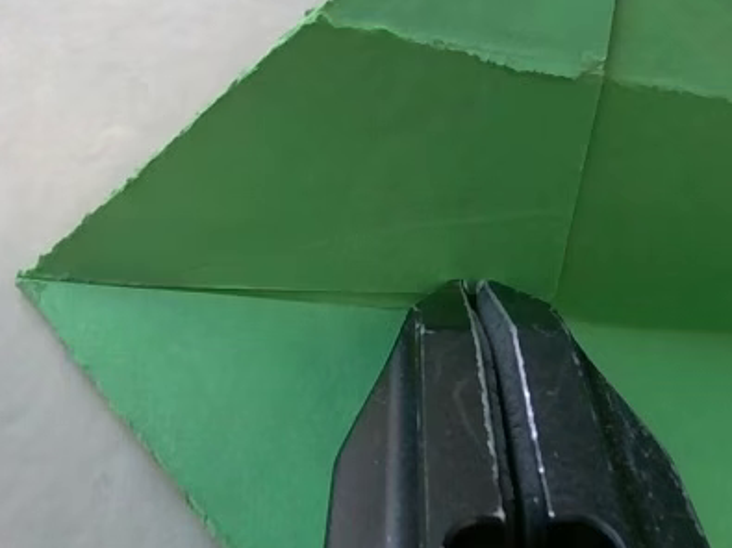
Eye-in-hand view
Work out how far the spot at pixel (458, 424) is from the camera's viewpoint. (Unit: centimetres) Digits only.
6.5
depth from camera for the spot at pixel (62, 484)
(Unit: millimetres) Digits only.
91
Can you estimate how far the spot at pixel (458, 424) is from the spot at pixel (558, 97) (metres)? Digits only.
0.044
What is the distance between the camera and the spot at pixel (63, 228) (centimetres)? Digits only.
10.7
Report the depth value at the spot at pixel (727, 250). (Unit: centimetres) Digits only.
10.1
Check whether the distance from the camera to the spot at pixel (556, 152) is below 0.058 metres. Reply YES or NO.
NO
